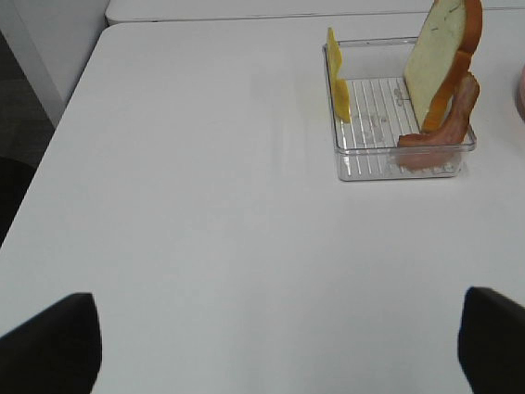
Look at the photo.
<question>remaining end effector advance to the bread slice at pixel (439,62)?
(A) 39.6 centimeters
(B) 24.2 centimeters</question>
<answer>A</answer>
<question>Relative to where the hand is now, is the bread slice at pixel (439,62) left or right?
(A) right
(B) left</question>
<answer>A</answer>
